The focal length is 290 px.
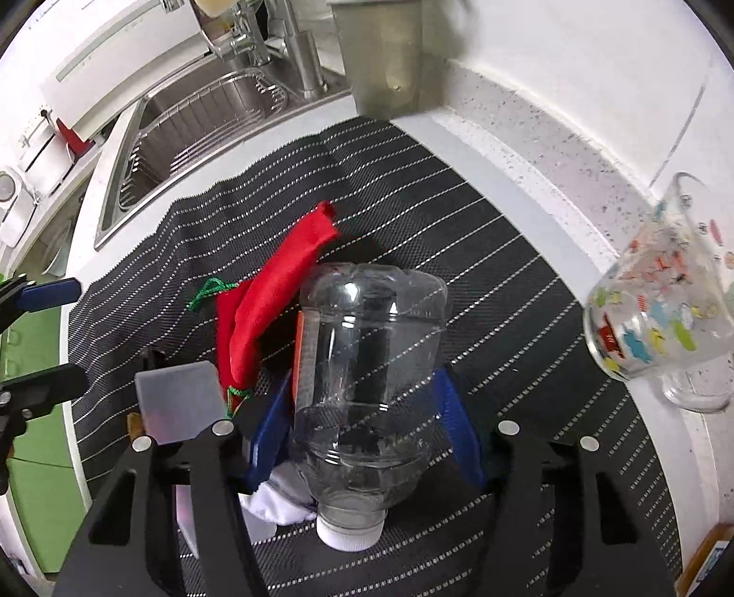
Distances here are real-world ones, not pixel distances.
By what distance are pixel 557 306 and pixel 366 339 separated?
140mm

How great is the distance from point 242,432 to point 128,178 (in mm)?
483

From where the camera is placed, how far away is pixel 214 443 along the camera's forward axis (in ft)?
0.215

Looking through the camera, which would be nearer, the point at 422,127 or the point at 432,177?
the point at 432,177

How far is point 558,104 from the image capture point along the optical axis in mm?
150

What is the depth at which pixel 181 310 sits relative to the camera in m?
0.183

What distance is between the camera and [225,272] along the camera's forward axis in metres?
0.196

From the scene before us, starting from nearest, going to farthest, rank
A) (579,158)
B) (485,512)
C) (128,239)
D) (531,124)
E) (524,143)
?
(485,512)
(579,158)
(531,124)
(524,143)
(128,239)

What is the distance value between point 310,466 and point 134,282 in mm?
240

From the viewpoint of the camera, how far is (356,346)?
0.309 ft

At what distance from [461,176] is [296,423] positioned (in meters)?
0.208

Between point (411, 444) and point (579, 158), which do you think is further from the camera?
point (579, 158)

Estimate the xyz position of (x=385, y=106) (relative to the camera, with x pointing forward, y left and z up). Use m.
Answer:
(0.243, -0.018, 0.189)

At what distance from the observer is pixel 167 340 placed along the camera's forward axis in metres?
0.180

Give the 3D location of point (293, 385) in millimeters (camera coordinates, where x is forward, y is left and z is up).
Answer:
(104, 28, -33)

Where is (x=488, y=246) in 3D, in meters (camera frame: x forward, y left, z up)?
(0.182, -0.082, 0.035)

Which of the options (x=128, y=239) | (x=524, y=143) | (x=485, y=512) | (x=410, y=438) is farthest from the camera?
(x=128, y=239)

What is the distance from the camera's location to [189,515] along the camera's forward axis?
0.307 ft

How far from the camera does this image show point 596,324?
132 mm

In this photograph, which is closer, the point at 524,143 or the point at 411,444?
the point at 411,444

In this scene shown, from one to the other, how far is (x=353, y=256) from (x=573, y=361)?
158 millimetres

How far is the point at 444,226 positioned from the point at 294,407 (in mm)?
151

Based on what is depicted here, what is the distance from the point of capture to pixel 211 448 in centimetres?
6.4
